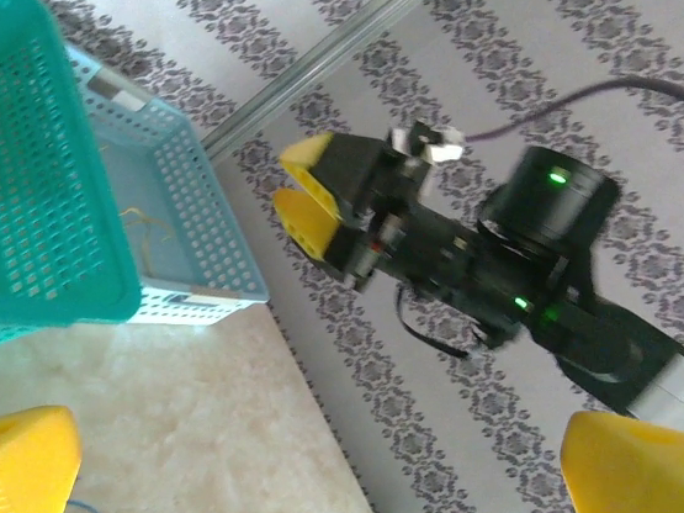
Tell me the distance from the viewpoint to the point at column 61, row 155. Estimated at 37.3 centimetres.
Tell me which of the point at column 594, row 418 and the point at column 274, row 46 is more distant from the lens. The point at column 274, row 46 lies farther out.
From this vantage point, how far off is the point at column 417, row 469? It's roughly 71.5 centimetres from the lens.
Relative to the camera, is the point at column 468, row 439 farther off than the point at column 275, row 263? (Y/N) N
Has the point at column 615, row 361 got more than 60 centimetres of space between it and the camera? (Y/N) N
